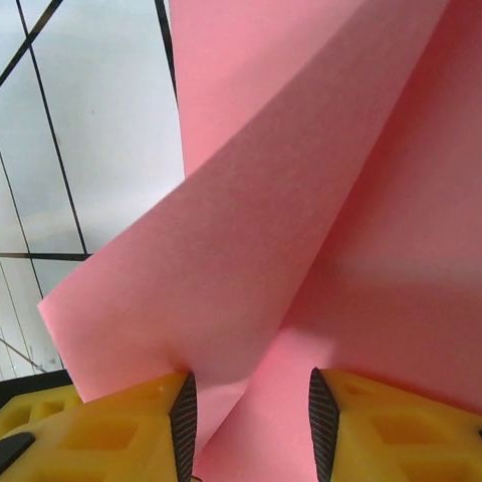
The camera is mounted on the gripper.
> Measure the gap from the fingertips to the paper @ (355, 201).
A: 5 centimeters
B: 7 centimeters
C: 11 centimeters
A
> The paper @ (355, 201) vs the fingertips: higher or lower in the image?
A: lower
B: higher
B
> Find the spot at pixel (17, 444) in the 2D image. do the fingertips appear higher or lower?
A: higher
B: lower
A
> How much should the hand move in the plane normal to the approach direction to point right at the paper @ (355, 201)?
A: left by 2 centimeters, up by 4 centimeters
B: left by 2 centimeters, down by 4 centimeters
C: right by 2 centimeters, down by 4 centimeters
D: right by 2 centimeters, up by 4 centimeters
D
